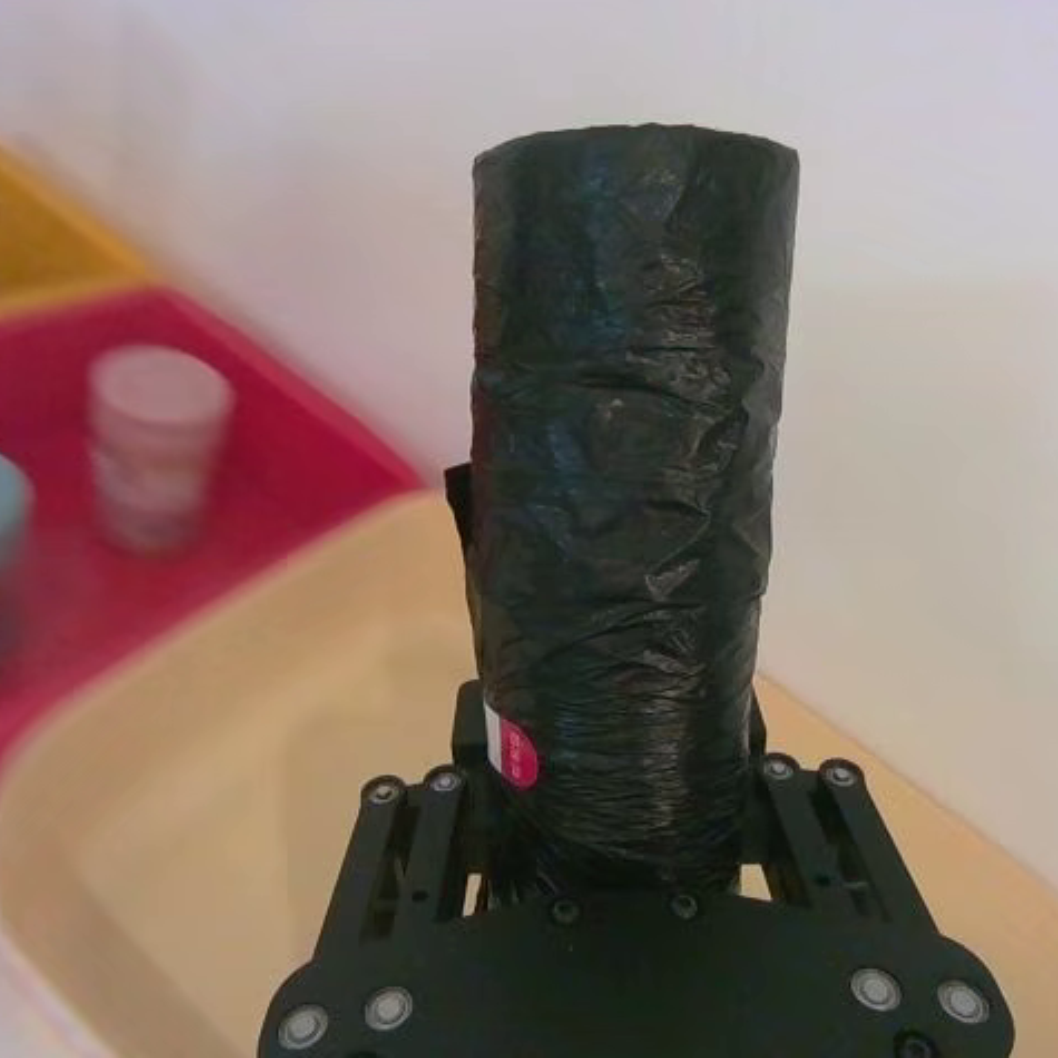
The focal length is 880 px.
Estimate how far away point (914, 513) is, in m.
0.32
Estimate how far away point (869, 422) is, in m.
0.31
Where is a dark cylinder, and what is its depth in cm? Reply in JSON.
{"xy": [633, 243], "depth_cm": 10.4}
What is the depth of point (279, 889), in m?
0.30
